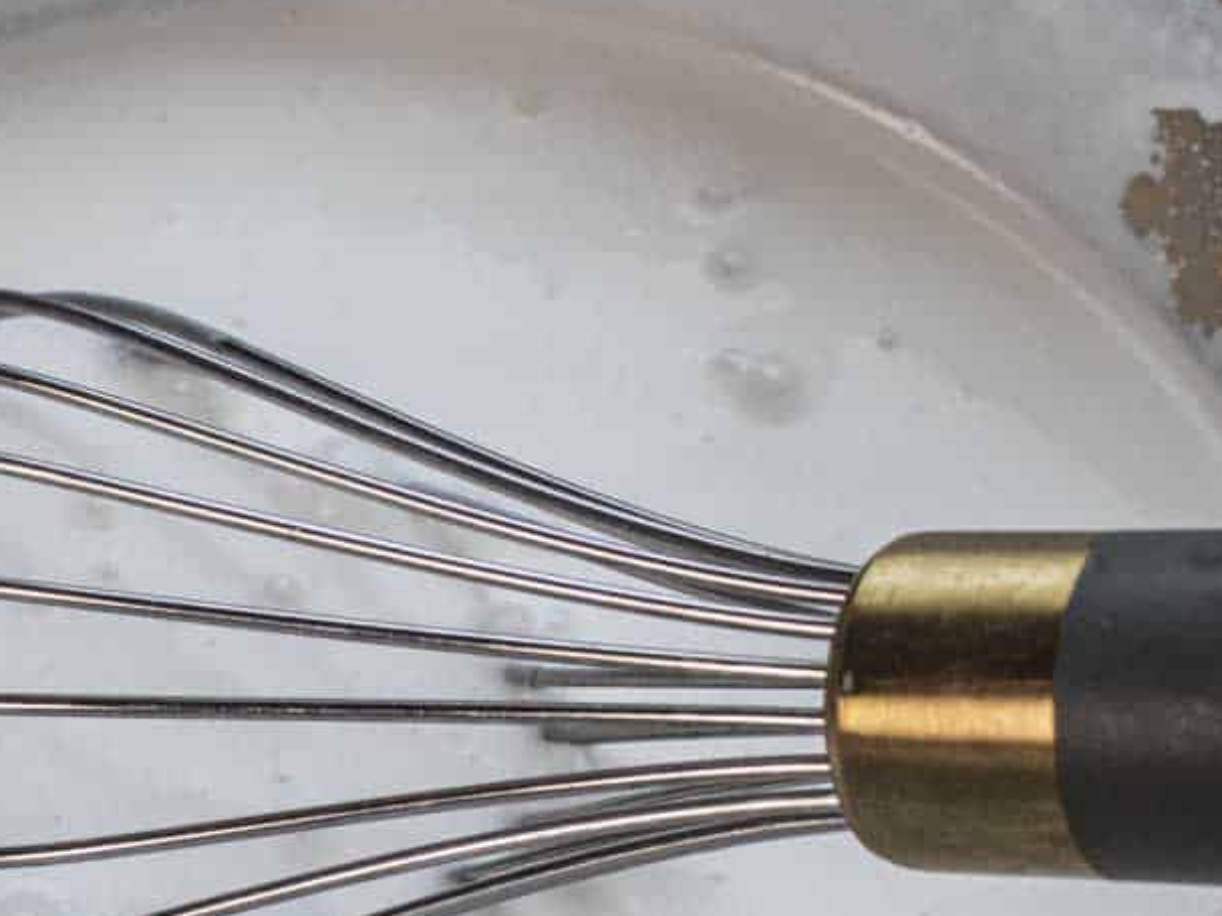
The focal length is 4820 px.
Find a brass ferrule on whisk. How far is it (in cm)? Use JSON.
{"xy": [955, 703], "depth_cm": 39.9}
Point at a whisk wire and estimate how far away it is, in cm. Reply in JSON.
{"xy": [451, 508], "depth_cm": 46.8}
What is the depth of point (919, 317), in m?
0.536
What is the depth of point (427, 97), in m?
0.555
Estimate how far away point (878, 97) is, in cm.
55.4
